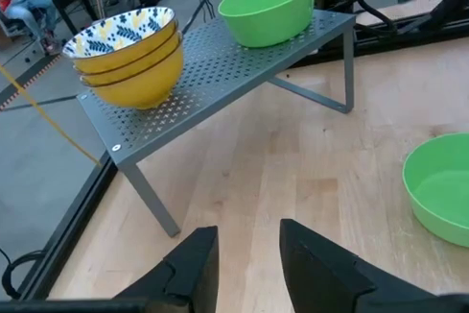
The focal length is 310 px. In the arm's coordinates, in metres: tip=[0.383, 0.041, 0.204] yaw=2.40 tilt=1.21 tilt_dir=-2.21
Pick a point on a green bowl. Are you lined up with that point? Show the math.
Green bowl: at (461, 168)
Where the gripper would land, going straight down: below the image
Offset right in the image ≈ 0.199 m
Offset up in the image ≈ 0.172 m
Image right, in the arm's axes = (cos(yaw), sin(yaw)) = (cos(2.40), sin(2.40)) = (-0.737, 0.675)
Image up, in the arm's axes = (-sin(yaw), cos(yaw)) = (-0.675, -0.737)
Move = offset right × image right + offset up × image up = 0.199 × (-0.737, 0.675) + 0.172 × (-0.675, -0.737) = (-0.263, 0.008) m
Target = tip + move = (0.383, 0.041) + (-0.263, 0.008) = (0.120, 0.049) m
Length of the move = √((-0.263)² + 0.008²) = 0.263 m
Lined up (within 0.02 m)? 0.263 ≥ 0.02, so no
